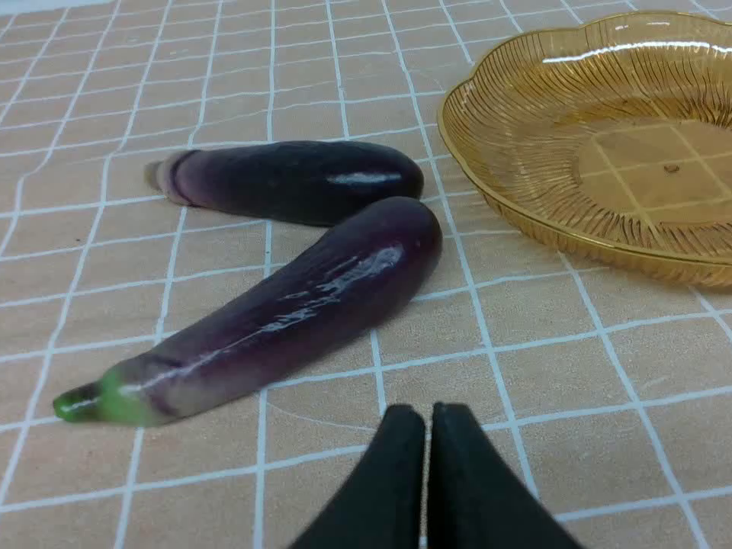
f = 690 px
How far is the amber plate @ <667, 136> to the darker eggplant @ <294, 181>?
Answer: about 21.8 centimeters
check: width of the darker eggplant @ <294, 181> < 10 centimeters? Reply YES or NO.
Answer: YES
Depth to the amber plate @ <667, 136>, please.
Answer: about 40.1 centimeters
